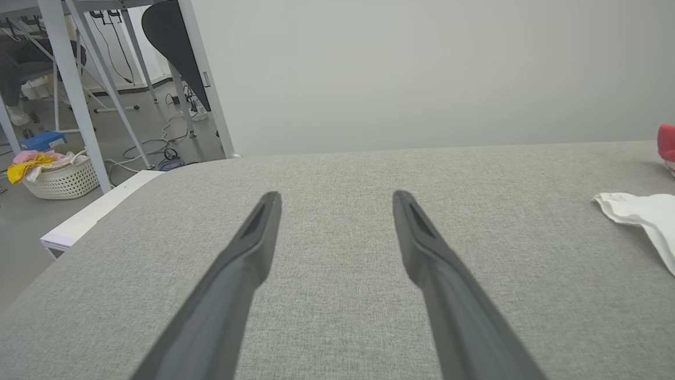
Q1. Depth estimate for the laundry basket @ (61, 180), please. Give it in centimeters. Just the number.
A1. 102.3

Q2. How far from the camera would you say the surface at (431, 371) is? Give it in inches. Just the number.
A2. 7.1

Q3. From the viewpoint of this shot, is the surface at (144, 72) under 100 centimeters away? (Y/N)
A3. N

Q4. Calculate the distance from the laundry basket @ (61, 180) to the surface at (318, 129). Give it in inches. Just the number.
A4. 43.0

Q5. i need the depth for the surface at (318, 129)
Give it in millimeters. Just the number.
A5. 688

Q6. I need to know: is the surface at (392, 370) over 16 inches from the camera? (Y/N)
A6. N

